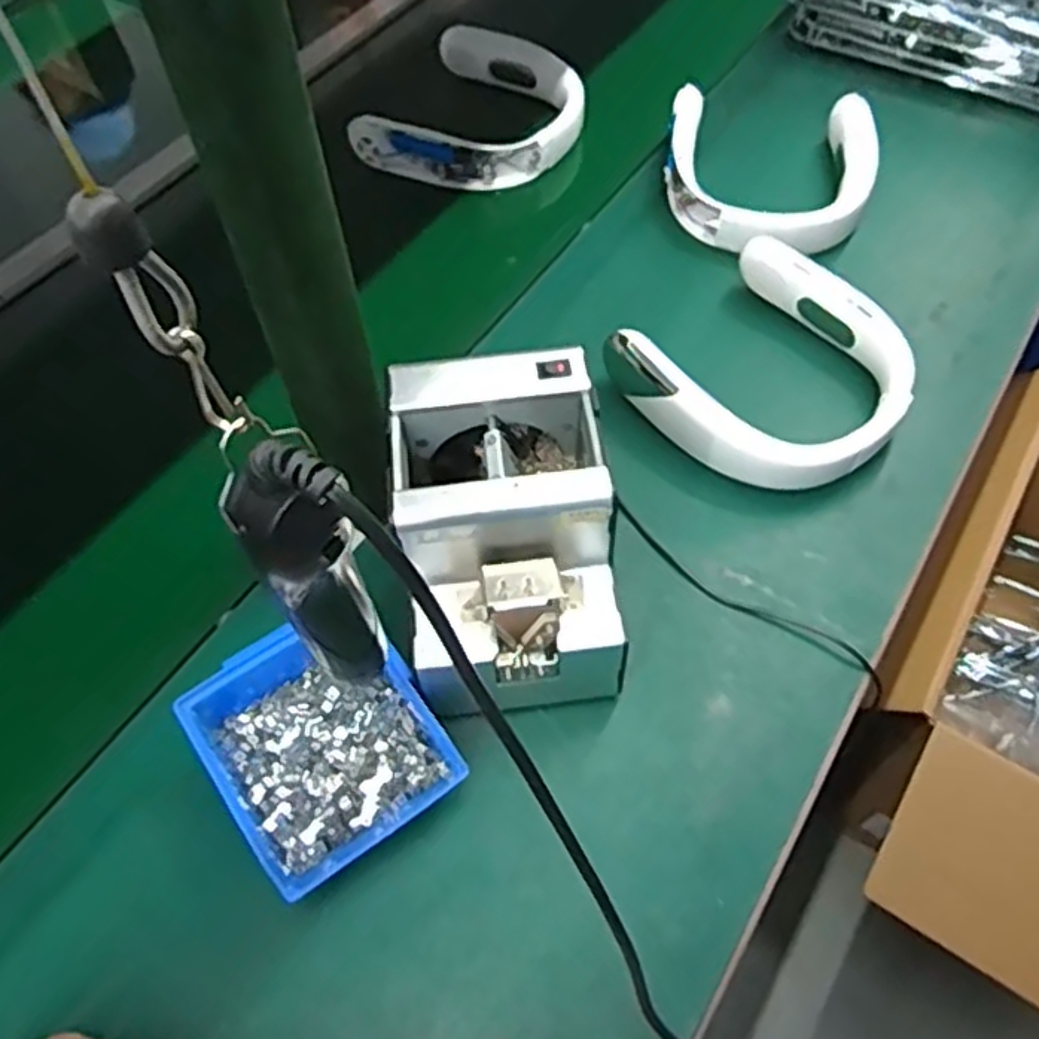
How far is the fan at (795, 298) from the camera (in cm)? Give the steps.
Edges: (739, 253), (904, 418)
Real size ~ 18.5 cm
Apparent size = sqrt((904 - 739)**2 + (418 - 253)**2) = 233 px
Focal length ~ 880 px
Depth = focal length * real size / apparent size = 880 * 18.5 / 233 = 69.9 cm
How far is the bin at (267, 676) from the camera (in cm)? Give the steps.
Edges: (255, 640), (379, 843)
Real size ~ 14.4 cm
Apparent size = sqrt((379 - 255)**2 + (843 - 640)**2) = 238 px
Depth = focal length * real size / apparent size = 880 * 14.4 / 238 = 53.2 cm
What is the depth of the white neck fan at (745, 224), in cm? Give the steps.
Edges: (663, 168), (878, 168)
Real size ~ 20.6 cm
Apparent size = 878 - 663 = 215 px
Depth = focal length * real size / apparent size = 880 * 20.6 / 215 = 84.3 cm
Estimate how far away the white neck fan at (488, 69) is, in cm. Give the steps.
Edges: (347, 124), (583, 124)
Real size ~ 24.7 cm
Apparent size = 583 - 347 = 236 px
Depth = focal length * real size / apparent size = 880 * 24.7 / 236 = 92.1 cm
